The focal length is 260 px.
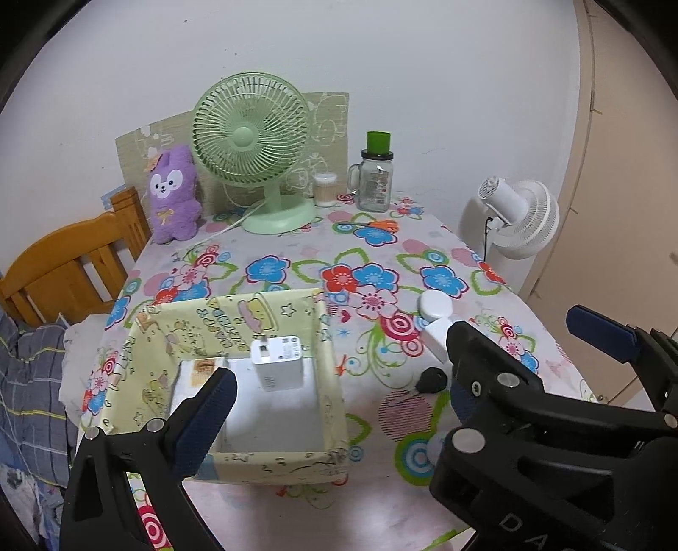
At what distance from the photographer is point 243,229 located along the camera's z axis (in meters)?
0.530

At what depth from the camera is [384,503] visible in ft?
0.573

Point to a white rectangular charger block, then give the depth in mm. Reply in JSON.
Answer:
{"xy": [278, 360], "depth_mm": 219}

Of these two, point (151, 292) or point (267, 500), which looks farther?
point (151, 292)

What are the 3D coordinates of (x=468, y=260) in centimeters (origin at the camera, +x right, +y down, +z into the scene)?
(24.0, -6.9, 44.8)

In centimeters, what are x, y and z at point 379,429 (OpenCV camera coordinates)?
(3.7, 13.1, 23.1)

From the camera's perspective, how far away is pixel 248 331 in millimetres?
248

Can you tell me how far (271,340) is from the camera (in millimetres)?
234

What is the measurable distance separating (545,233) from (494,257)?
0.477 m

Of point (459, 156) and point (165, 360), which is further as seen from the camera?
point (459, 156)

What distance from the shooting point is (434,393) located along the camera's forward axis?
258 millimetres

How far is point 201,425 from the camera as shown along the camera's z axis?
75 millimetres

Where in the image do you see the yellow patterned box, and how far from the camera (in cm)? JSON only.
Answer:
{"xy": [326, 335], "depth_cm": 19.7}

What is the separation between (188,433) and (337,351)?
9.49 inches

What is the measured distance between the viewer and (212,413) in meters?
0.084

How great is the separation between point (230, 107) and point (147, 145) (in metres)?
0.320

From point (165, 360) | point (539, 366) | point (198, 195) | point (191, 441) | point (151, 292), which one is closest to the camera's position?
point (191, 441)

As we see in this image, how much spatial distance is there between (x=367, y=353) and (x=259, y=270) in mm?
234

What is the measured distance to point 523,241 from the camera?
2.053ft
